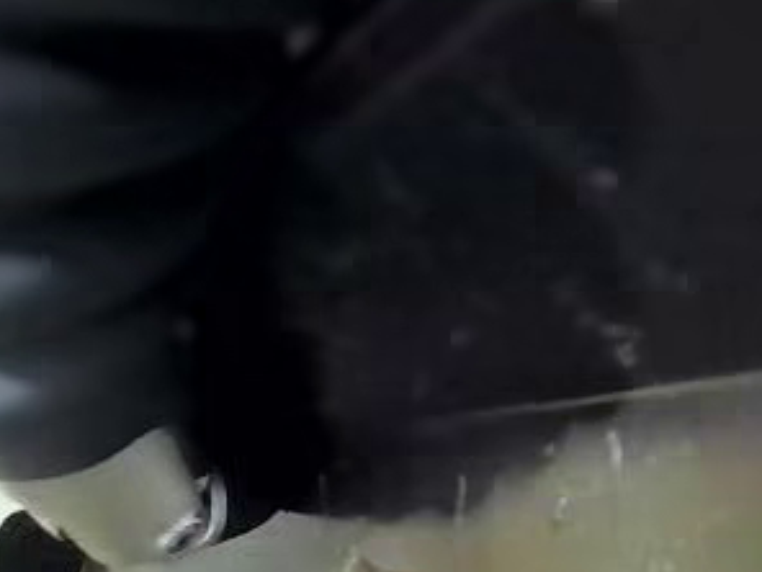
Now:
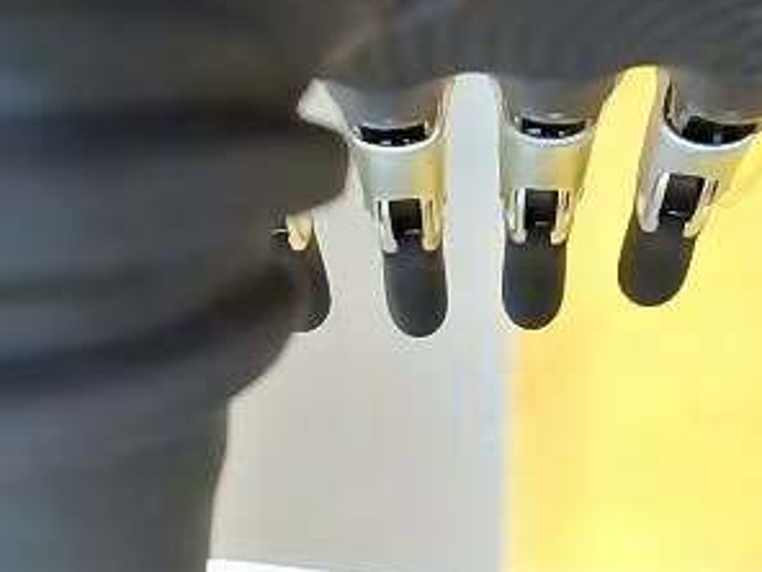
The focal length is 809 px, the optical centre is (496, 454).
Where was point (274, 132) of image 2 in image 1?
on the gripper
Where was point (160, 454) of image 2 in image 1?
on the gripper
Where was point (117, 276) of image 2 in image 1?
on the gripper
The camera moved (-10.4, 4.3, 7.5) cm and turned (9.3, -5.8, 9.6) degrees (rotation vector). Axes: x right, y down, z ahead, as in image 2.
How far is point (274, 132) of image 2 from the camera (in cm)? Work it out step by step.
In image 1: it moves with the camera, so can't triangulate
Depth ≈ 5.8 cm
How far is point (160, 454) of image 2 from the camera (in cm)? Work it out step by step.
In image 1: it moves with the camera, so can't triangulate
Depth ≈ 6.6 cm
